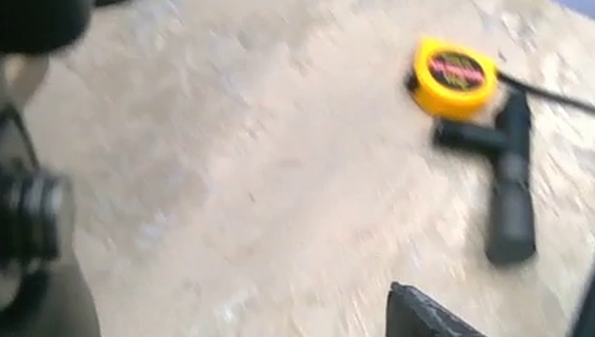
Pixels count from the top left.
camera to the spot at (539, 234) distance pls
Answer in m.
0.421 metres
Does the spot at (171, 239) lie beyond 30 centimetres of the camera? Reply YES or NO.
YES
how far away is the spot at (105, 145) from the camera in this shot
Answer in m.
0.409 metres
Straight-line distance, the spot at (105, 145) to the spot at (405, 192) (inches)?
7.4 inches
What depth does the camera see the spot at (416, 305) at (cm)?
12.6 centimetres
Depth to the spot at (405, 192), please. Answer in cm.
42.5 centimetres
